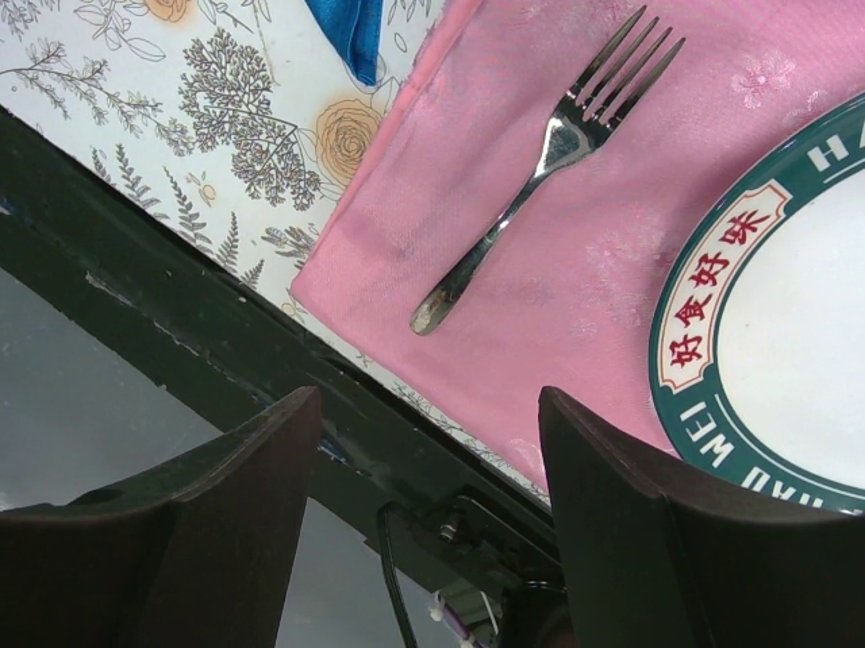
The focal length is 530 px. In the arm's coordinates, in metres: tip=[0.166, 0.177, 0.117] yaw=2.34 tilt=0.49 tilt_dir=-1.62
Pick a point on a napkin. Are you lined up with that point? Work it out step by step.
Napkin: pixel (557, 307)
Spot straight below the gripper: (510, 265)
Gap right in the picture: about 0.022 m
Gap up in the picture: about -0.017 m
Picture right, in the arm's axes = (cos(yaw), sin(yaw)) = (cos(2.34), sin(2.34)) = (-0.696, 0.718)
Picture up, in the arm's axes = (-sin(yaw), cos(yaw)) = (-0.718, -0.696)
Move = gap right * picture right + gap up * picture up = 0.022 * (-0.696, 0.718) + (-0.017) * (-0.718, -0.696) = (-0.003, 0.028) m
Goal = tip + move = (0.166, 0.177) + (-0.003, 0.028) = (0.163, 0.205) m
Length of the move = sqrt((-0.003)^2 + 0.028^2) = 0.028 m
Lined up (within 0.02 m)? 0.028 >= 0.02, so no
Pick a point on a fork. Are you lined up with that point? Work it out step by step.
Fork: pixel (577, 131)
Spot straight below the gripper: (510, 265)
Gap right in the picture: about 0.022 m
Gap up in the picture: about 0.058 m
Picture right, in the arm's axes = (cos(yaw), sin(yaw)) = (cos(2.34), sin(2.34)) = (-0.696, 0.718)
Picture up, in the arm's axes = (-sin(yaw), cos(yaw)) = (-0.718, -0.696)
Move = gap right * picture right + gap up * picture up = 0.022 * (-0.696, 0.718) + 0.058 * (-0.718, -0.696) = (-0.057, -0.025) m
Goal = tip + move = (0.166, 0.177) + (-0.057, -0.025) = (0.109, 0.152) m
Length of the move = sqrt((-0.057)^2 + (-0.025)^2) = 0.062 m
Lined up (within 0.02 m)? 0.062 >= 0.02, so no
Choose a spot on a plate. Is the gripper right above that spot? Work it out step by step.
Plate: pixel (758, 343)
Spot straight below the gripper: (510, 265)
Gap right in the picture: about 0.103 m
Gap up in the picture: about -0.017 m
Picture right, in the arm's axes = (cos(yaw), sin(yaw)) = (cos(2.34), sin(2.34)) = (-0.696, 0.718)
Picture up, in the arm's axes = (-sin(yaw), cos(yaw)) = (-0.718, -0.696)
Move = gap right * picture right + gap up * picture up = 0.103 * (-0.696, 0.718) + (-0.017) * (-0.718, -0.696) = (-0.059, 0.086) m
Goal = tip + move = (0.166, 0.177) + (-0.059, 0.086) = (0.107, 0.263) m
Length of the move = sqrt((-0.059)^2 + 0.086^2) = 0.104 m
Lined up (within 0.02 m)? 0.104 >= 0.02, so no
